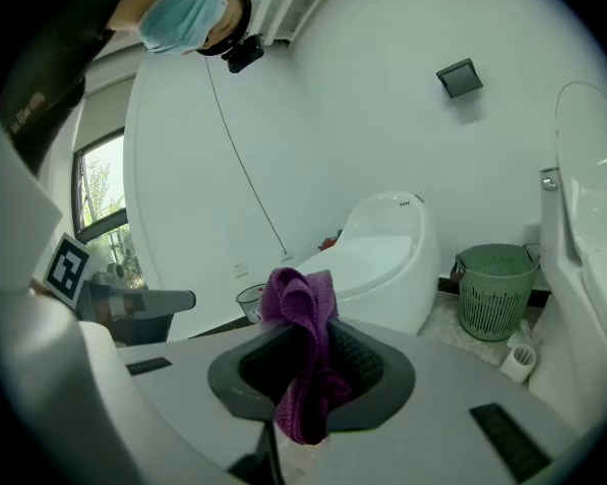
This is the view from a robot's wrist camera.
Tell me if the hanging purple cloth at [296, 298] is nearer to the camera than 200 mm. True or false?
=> True
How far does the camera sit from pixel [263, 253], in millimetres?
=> It's 1060 mm away.
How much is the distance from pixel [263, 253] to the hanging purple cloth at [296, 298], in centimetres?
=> Straight line: 99.6 cm.
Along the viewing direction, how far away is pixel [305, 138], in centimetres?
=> Depth: 116.7 cm.
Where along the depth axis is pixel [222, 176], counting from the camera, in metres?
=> Estimated at 0.923 m.
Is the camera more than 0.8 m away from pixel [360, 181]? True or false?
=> True
